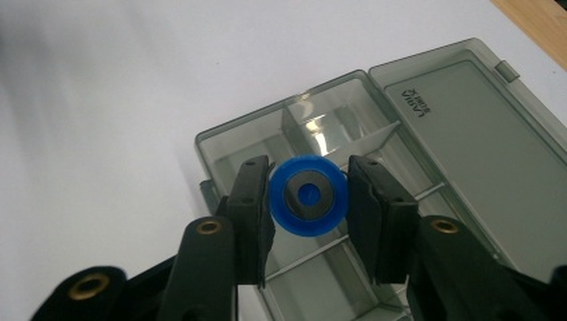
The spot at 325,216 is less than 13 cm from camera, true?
yes

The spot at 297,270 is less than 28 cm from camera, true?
yes

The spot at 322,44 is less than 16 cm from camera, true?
no

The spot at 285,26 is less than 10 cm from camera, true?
no

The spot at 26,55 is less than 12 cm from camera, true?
no

